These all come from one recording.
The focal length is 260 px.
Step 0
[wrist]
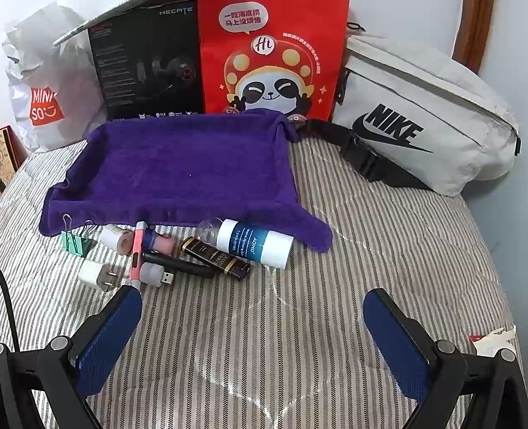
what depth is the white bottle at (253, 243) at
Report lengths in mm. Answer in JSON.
{"estimate_mm": 256}
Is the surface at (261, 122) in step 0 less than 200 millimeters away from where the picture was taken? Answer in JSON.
{"estimate": false}
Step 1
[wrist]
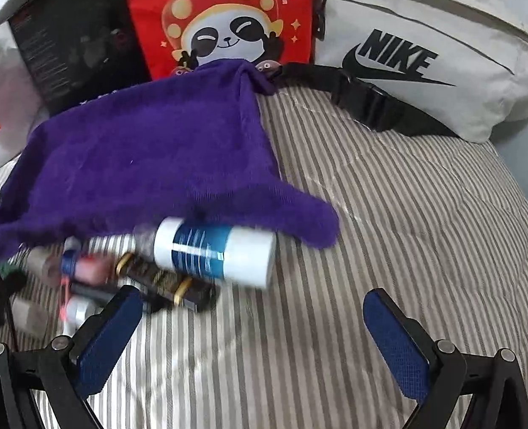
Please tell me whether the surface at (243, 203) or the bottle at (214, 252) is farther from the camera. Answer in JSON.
{"estimate": "surface at (243, 203)"}
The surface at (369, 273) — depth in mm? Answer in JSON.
{"estimate_mm": 170}
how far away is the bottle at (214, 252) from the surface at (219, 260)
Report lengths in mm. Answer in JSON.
{"estimate_mm": 5}
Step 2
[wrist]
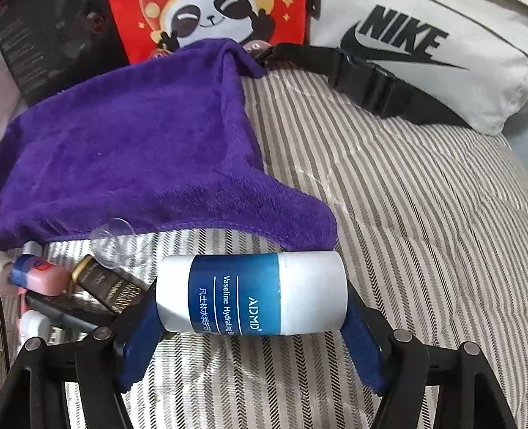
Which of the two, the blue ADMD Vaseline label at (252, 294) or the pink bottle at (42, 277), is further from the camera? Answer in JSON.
{"estimate": "pink bottle"}
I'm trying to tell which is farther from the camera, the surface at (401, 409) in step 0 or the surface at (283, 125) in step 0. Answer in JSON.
{"estimate": "surface at (283, 125) in step 0"}
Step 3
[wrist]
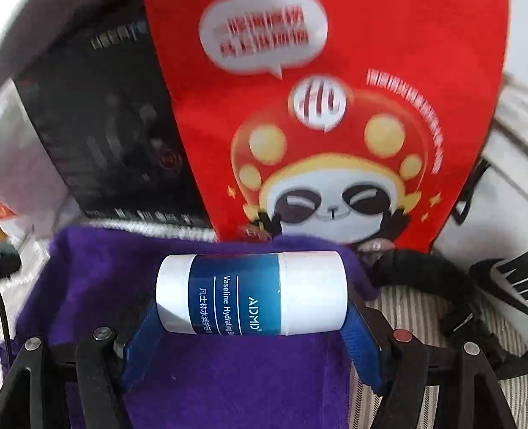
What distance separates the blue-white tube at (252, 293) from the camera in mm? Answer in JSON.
{"estimate_mm": 93}
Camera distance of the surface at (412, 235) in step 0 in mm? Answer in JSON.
{"estimate_mm": 310}
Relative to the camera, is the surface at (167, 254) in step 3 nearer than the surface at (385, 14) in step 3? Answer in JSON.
{"estimate": false}
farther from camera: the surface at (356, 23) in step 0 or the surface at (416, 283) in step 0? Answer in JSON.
{"estimate": "surface at (356, 23) in step 0"}
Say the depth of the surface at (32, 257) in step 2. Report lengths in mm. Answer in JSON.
{"estimate_mm": 124}
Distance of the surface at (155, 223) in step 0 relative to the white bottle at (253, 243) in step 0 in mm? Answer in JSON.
{"estimate_mm": 130}
